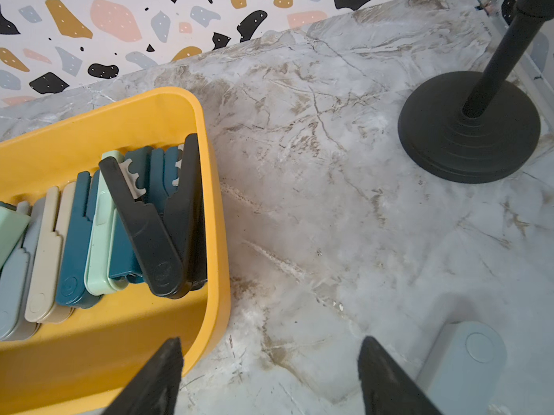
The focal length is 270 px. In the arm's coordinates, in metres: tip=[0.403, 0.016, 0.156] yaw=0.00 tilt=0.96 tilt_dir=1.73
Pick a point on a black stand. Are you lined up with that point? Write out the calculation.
Black stand: pixel (469, 125)
Spot straight below the gripper: (310, 351)
Offset right in the picture ≈ 0.156 m
Offset up in the picture ≈ 0.171 m
Picture right, in the arm's axes = (cos(yaw), sin(yaw)) = (cos(0.00), sin(0.00)) = (1.000, 0.000)
Picture up, in the arm's axes = (-sin(yaw), cos(yaw)) = (0.000, 1.000)
Move = offset right × picture right + offset up × picture up = 0.156 × (1.000, 0.000) + 0.171 × (0.000, 1.000) = (0.156, 0.171) m
Goal = tip + move = (0.403, 0.016) + (0.156, 0.171) = (0.559, 0.187) m
Length of the move = √(0.156² + 0.171²) = 0.231 m
Lined up (within 0.02 m)? 0.231 ≥ 0.02, so no
